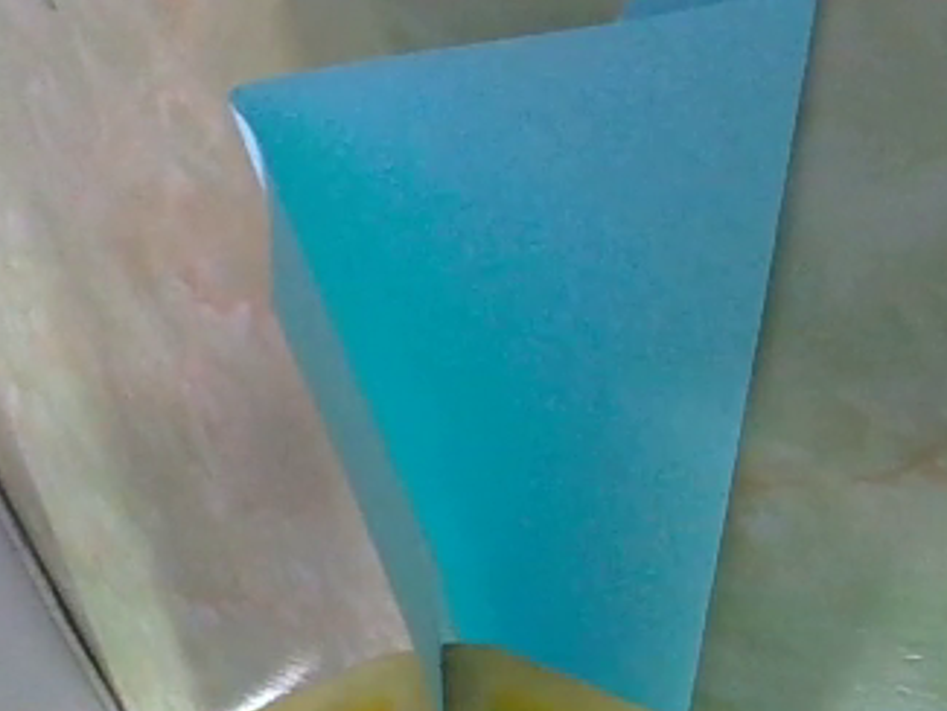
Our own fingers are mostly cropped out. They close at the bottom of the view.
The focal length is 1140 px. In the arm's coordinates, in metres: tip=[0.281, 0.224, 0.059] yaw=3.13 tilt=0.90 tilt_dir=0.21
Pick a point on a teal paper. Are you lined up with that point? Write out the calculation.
Teal paper: at (525, 228)
Where the gripper would land, going straight down: (788, 444)
Offset right in the image ~ -0.028 m
Offset up in the image ~ 0.017 m
Image right, in the arm's axes = (cos(yaw), sin(yaw)) = (cos(3.13), sin(3.13)) = (-1.000, 0.012)
Image up, in the arm's axes = (-sin(yaw), cos(yaw)) = (-0.012, -1.000)
Move = offset right * image right + offset up * image up = -0.028 * (-1.000, 0.012) + 0.017 * (-0.012, -1.000) = (0.028, -0.017) m
Goal = tip + move = (0.281, 0.224) + (0.028, -0.017) = (0.309, 0.207) m
Length of the move = sqrt(0.028**2 + (-0.017)**2) = 0.033 m
Lined up (within 0.02 m)? 0.033 >= 0.02, so no
